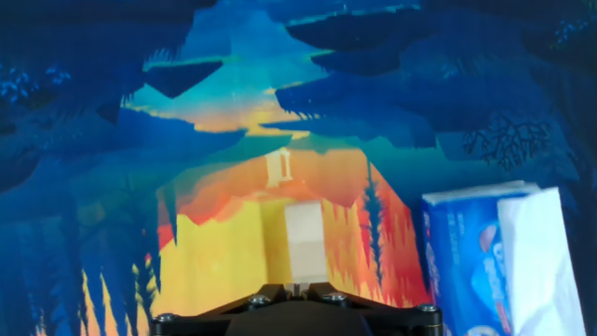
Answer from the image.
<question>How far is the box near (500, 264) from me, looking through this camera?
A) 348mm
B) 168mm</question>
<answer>A) 348mm</answer>
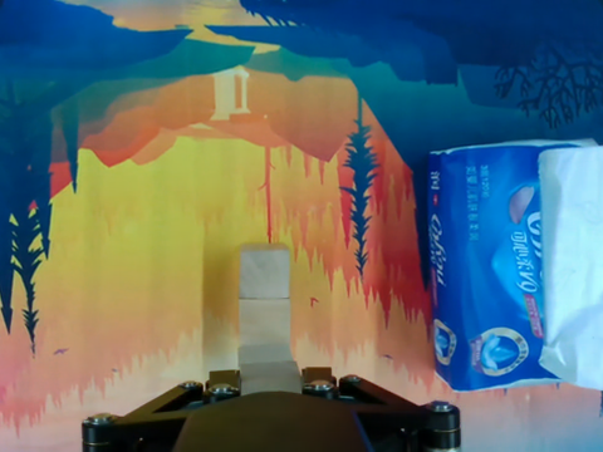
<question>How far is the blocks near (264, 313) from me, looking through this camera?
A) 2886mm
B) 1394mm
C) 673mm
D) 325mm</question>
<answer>D) 325mm</answer>
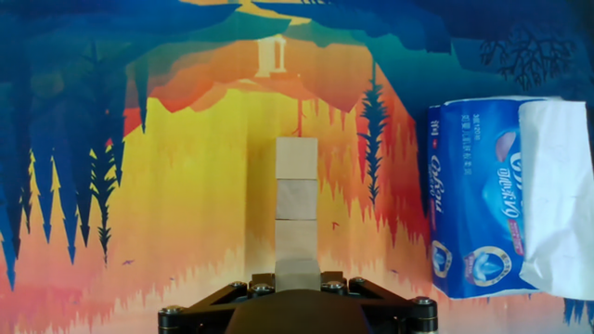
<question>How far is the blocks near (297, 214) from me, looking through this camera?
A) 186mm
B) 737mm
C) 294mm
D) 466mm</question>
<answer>C) 294mm</answer>
